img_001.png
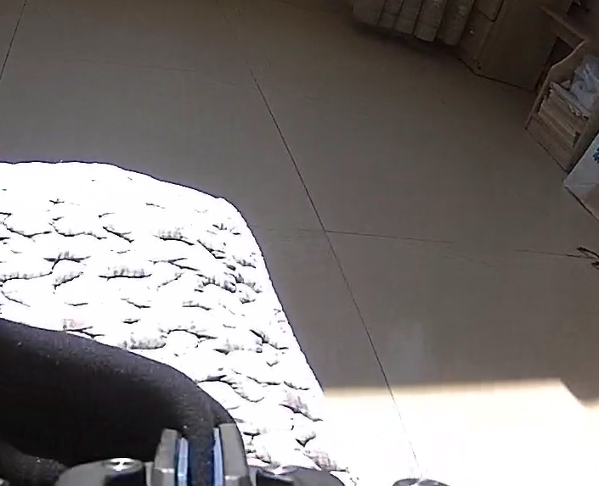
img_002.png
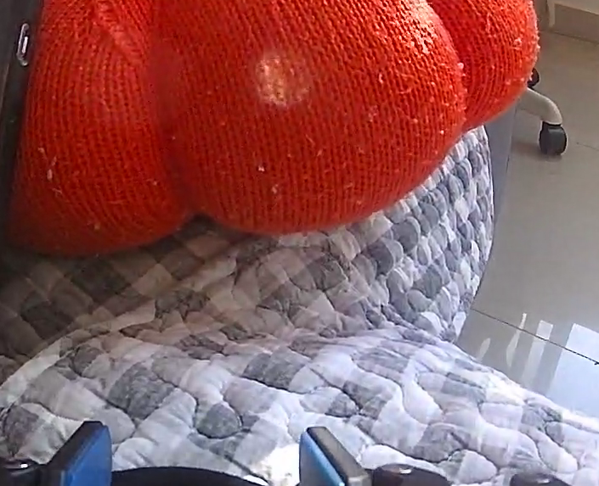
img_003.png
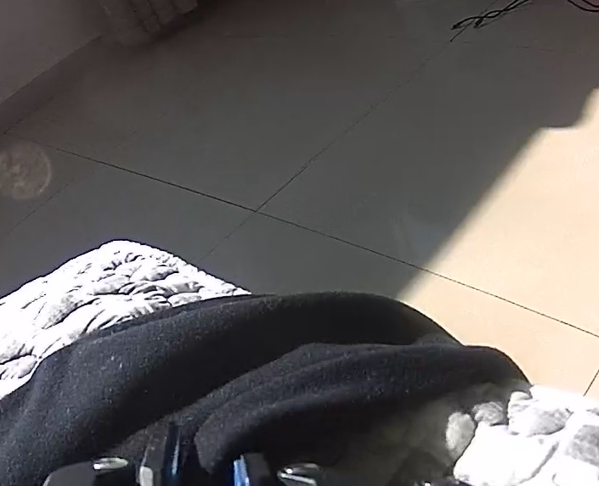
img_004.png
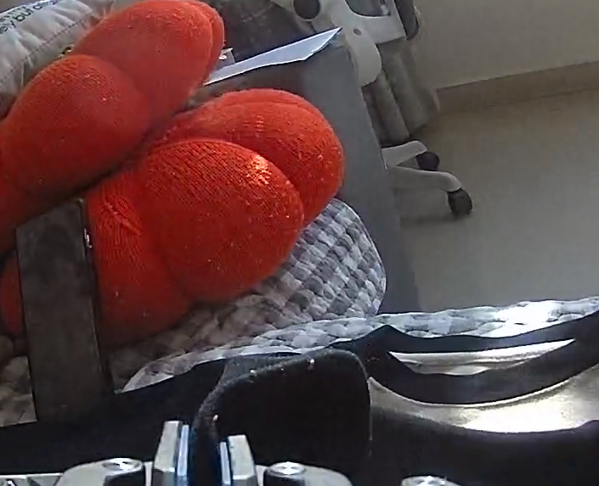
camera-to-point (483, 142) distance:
5.8 ft
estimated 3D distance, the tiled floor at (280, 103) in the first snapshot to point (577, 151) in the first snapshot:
2.7 ft
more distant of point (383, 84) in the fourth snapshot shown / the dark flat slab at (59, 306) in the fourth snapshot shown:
Point (383, 84) in the fourth snapshot shown
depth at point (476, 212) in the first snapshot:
4.3 ft
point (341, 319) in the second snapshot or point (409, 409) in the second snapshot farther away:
Point (341, 319) in the second snapshot
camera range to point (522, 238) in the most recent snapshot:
4.0 ft
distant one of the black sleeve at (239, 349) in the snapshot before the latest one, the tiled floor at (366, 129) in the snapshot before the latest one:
The tiled floor
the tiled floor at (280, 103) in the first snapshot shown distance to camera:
4.7 ft
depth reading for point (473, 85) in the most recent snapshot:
6.7 ft
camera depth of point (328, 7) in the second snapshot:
0.7 ft
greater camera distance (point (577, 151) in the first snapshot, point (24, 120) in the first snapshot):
Point (577, 151) in the first snapshot
